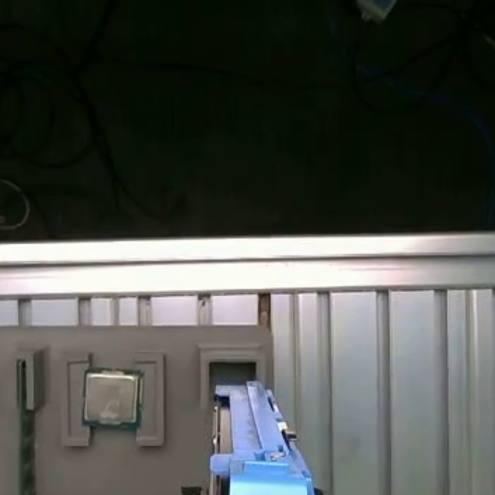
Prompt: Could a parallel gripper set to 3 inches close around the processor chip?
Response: Yes

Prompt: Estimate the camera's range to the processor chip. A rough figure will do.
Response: 14 inches

